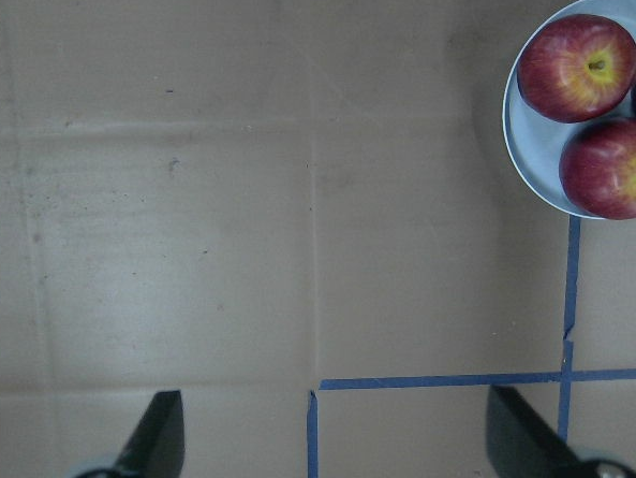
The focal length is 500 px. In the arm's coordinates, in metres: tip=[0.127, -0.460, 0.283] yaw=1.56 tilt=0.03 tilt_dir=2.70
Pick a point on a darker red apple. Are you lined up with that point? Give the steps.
Darker red apple: at (577, 64)
Where the gripper would land: (307, 262)
Error right in the image: about 0.191 m
Error up in the image: about 0.147 m
Image right, in the arm's axes = (cos(yaw), sin(yaw)) = (cos(1.56), sin(1.56)) = (0.011, 1.000)
Image up, in the arm's axes = (-sin(yaw), cos(yaw)) = (-1.000, 0.011)
Move = error right * image right + error up * image up = 0.191 * (0.011, 1.000) + 0.147 * (-1.000, 0.011) = (-0.145, 0.193) m
New position = tip + move = (0.127, -0.460) + (-0.145, 0.193) = (-0.018, -0.267) m
Length of the move = sqrt((-0.145)^2 + 0.193^2) = 0.241 m
Lined up (within 0.02 m)? 0.241 >= 0.02, so no
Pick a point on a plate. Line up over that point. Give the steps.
Plate: at (536, 139)
Where the gripper would land: (307, 262)
Error right in the image: about 0.195 m
Error up in the image: about 0.101 m
Image right, in the arm's axes = (cos(yaw), sin(yaw)) = (cos(1.56), sin(1.56)) = (0.011, 1.000)
Image up, in the arm's axes = (-sin(yaw), cos(yaw)) = (-1.000, 0.011)
Move = error right * image right + error up * image up = 0.195 * (0.011, 1.000) + 0.101 * (-1.000, 0.011) = (-0.099, 0.196) m
New position = tip + move = (0.127, -0.460) + (-0.099, 0.196) = (0.028, -0.264) m
Length of the move = sqrt((-0.099)^2 + 0.196^2) = 0.220 m
Lined up before moving (within 0.02 m)? 0.220 >= 0.02, so no
